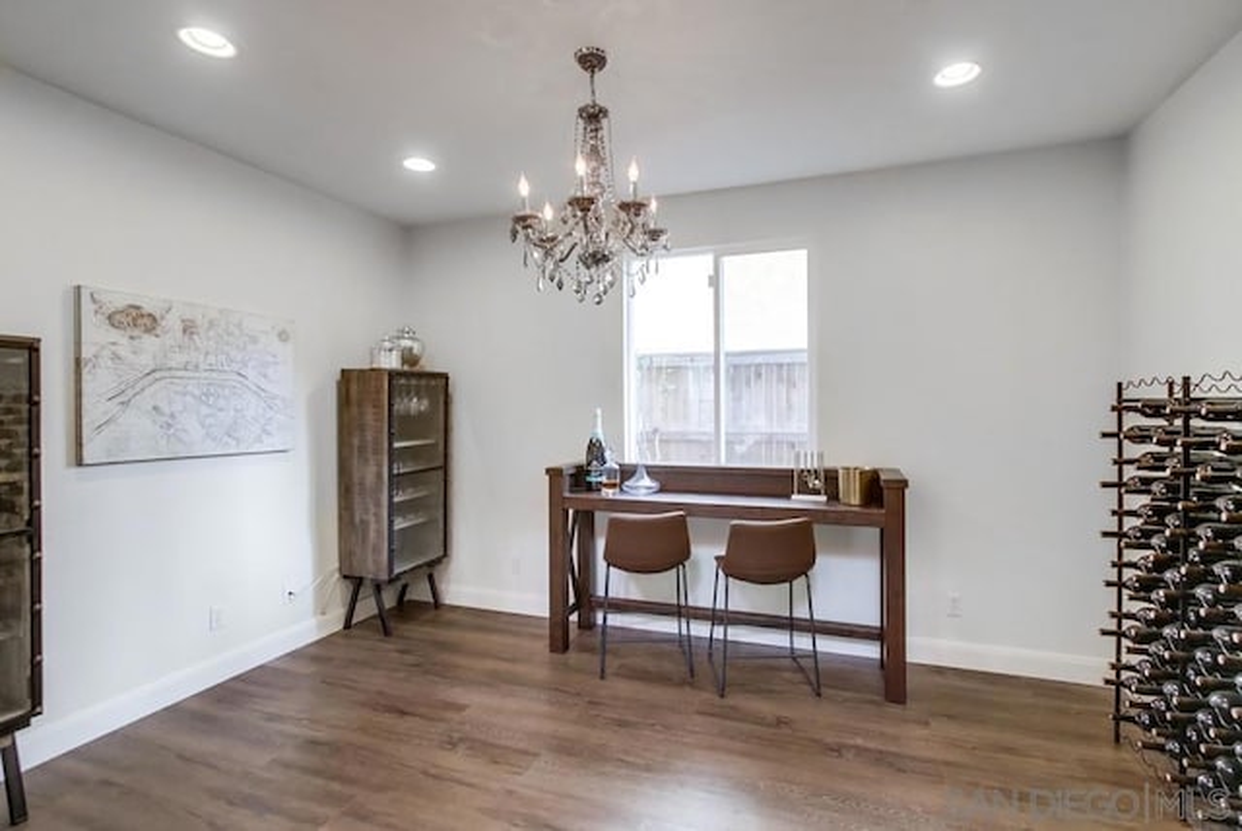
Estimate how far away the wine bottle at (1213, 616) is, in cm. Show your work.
Opposite edges: (1185, 618), (1241, 617)
Physical size ≈ 18.3 cm
Size in pixels = √((1241 − 1185)² + (618 − 617)²) = 56 px
Focal length ≈ 620 px
Depth = focal length × physical size / size in pixels = 620 × 18.3 / 56 = 202.6 cm
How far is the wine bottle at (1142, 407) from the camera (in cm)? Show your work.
Opposite edges: (1110, 407), (1171, 411)
Physical size ≈ 21.8 cm
Size in pixels = √((1171 − 1110)² + (411 − 407)²) = 61 px
Depth = focal length × physical size / size in pixels = 620 × 21.8 / 61 = 221.6 cm
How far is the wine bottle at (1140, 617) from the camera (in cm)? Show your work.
Opposite edges: (1109, 617), (1180, 615)
Physical size ≈ 25.2 cm
Size in pixels = √((1180 − 1109)² + (617 − 615)²) = 71 px
Depth = focal length × physical size / size in pixels = 620 × 25.2 / 71 = 220.1 cm
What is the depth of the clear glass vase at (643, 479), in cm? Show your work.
Opposite edges: (621, 485), (660, 485)
Physical size ≈ 23.6 cm
Size in pixels = 660 − 621 = 39 px
Depth = focal length × physical size / size in pixels = 620 × 23.6 / 39 = 375.2 cm
